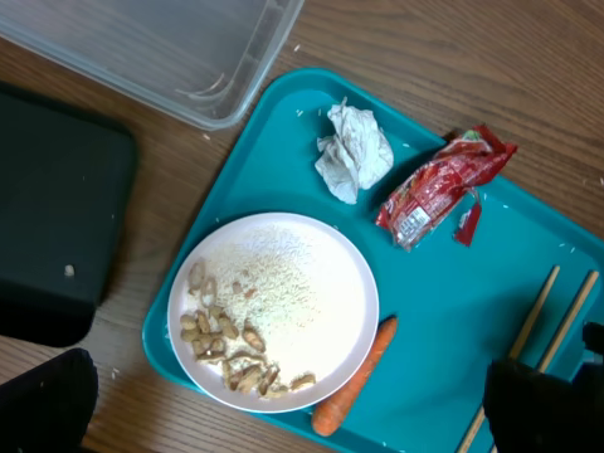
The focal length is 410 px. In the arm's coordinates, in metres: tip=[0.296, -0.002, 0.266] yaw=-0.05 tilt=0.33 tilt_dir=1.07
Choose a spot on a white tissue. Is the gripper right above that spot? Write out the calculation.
White tissue: pixel (356, 161)
Spot straight below the gripper: (244, 220)
Offset right in the picture ≈ 0.088 m
Offset up in the picture ≈ 0.049 m
Picture right, in the arm's axes = (cos(yaw), sin(yaw)) = (cos(-0.05), sin(-0.05)) = (0.999, -0.050)
Picture up, in the arm's axes = (-sin(yaw), cos(yaw)) = (0.050, 0.999)
Move = offset right · picture right + offset up · picture up = 0.088 · (0.999, -0.050) + 0.049 · (0.050, 0.999) = (0.090, 0.045) m
Goal = tip + move = (0.296, -0.002) + (0.090, 0.045) = (0.386, 0.043) m
Distance to move = √(0.090² + 0.045²) = 0.101 m
Lined up (within 0.02 m)? 0.101 ≥ 0.02, so no
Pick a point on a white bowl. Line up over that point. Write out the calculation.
White bowl: pixel (342, 258)
Spot straight below the gripper: (244, 220)
Offset right in the picture ≈ 0.087 m
Offset up in the picture ≈ -0.036 m
Picture right, in the arm's axes = (cos(yaw), sin(yaw)) = (cos(-0.05), sin(-0.05)) = (0.999, -0.050)
Picture up, in the arm's axes = (-sin(yaw), cos(yaw)) = (0.050, 0.999)
Move = offset right · picture right + offset up · picture up = 0.087 · (0.999, -0.050) + (-0.036) · (0.050, 0.999) = (0.085, -0.040) m
Goal = tip + move = (0.296, -0.002) + (0.085, -0.040) = (0.381, -0.042) m
Distance to move = √(0.085² + (-0.040)²) = 0.094 m
Lined up before the move (within 0.02 m)? 0.094 ≥ 0.02, so no
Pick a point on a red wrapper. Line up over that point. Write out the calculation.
Red wrapper: pixel (468, 162)
Spot straight below the gripper: (244, 220)
Offset right in the picture ≈ 0.191 m
Offset up in the picture ≈ 0.051 m
Picture right, in the arm's axes = (cos(yaw), sin(yaw)) = (cos(-0.05), sin(-0.05)) = (0.999, -0.050)
Picture up, in the arm's axes = (-sin(yaw), cos(yaw)) = (0.050, 0.999)
Move = offset right · picture right + offset up · picture up = 0.191 · (0.999, -0.050) + 0.051 · (0.050, 0.999) = (0.193, 0.041) m
Goal = tip + move = (0.296, -0.002) + (0.193, 0.041) = (0.489, 0.039) m
Distance to move = √(0.193² + 0.041²) = 0.197 m
Lined up before the move (within 0.02 m)? 0.197 ≥ 0.02, so no
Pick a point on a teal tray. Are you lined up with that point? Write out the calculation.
Teal tray: pixel (459, 291)
Spot straight below the gripper: (244, 220)
Offset right in the picture ≈ 0.209 m
Offset up in the picture ≈ -0.074 m
Picture right, in the arm's axes = (cos(yaw), sin(yaw)) = (cos(-0.05), sin(-0.05)) = (0.999, -0.050)
Picture up, in the arm's axes = (-sin(yaw), cos(yaw)) = (0.050, 0.999)
Move = offset right · picture right + offset up · picture up = 0.209 · (0.999, -0.050) + (-0.074) · (0.050, 0.999) = (0.205, -0.084) m
Goal = tip + move = (0.296, -0.002) + (0.205, -0.084) = (0.501, -0.086) m
Distance to move = √(0.205² + (-0.084)²) = 0.222 m
Lined up (within 0.02 m)? 0.222 ≥ 0.02, so no
